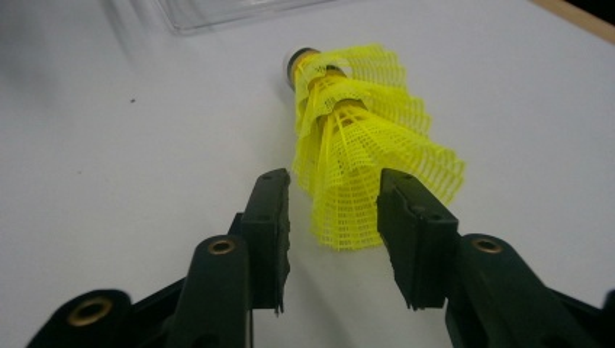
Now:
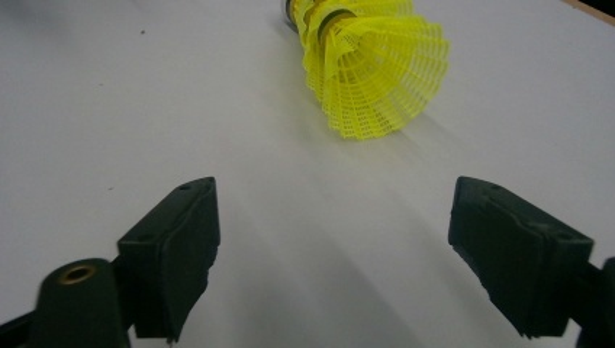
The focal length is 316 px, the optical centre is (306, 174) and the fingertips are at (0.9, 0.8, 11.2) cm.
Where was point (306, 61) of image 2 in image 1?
[301, 145]
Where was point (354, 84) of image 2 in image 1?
[358, 185]
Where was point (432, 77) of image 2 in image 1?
[445, 187]
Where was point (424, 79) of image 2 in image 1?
[435, 185]
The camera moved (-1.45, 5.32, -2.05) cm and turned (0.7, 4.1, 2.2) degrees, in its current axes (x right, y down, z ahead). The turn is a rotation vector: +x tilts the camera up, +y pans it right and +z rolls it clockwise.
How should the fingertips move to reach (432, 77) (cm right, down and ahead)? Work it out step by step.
Match in image 1: (445, 187)
Lens distortion: small
With the camera's turn undone = (445, 187) rotated by (-0.7, -4.1, -2.2) degrees = (419, 186)
Parallax in y = 186 − 77 = 109 px
Pixels from centre = 186 − 174 = 12 px
Depth = (focal length × move down − pixels from centre × move ahead) / parallax = (316 × 5.32 − 12 × (-2.05)) / 109 = (1681.12 − (-24.6)) / 109 = 1705.72 / 109 = 15.6 cm
Right of the camera = (x − centre x) × depth / focal length = (432 − 306) × 15.6 / 316 = 6.2 cm
Down from the camera = (y − centre y) × depth / focal length = (77 − 174) × 15.6 / 316 = -4.8 cm
From the fingertips = (right, down, depth) − fingertips = (6.2, -4.8, 15.6) − (0.9, 0.8, 11.2) = (5.3, -5.6, 4.4) cm
Would the fingertips close on that exact spot? no
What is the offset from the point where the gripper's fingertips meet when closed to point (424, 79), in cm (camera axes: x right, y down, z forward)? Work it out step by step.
Match in image 1: (435, 185)
Lens distortion: small
With the camera's turn undone = (435, 185) rotated by (-0.7, -4.1, -2.2) degrees = (410, 184)
Parallax in y = 184 − 79 = 105 px
Pixels from centre = 184 − 174 = 10 px
Depth = (focal length × move down − pixels from centre × move ahead) / parallax = (316 × 5.32 − 10 × (-2.05)) / 105 = (1681.12 − (-20.5)) / 105 = 1701.62 / 105 = 16.2 cm
Right of the camera = (x − centre x) × depth / focal length = (424 − 306) × 16.2 / 316 = 6.0 cm
Down from the camera = (y − centre y) × depth / focal length = (79 − 174) × 16.2 / 316 = -4.9 cm
From the fingertips = (right, down, depth) − fingertips = (6.0, -4.9, 16.2) − (0.9, 0.8, 11.2) = (5.1, -5.7, 5.0) cm
Would the fingertips close on that exact spot? no
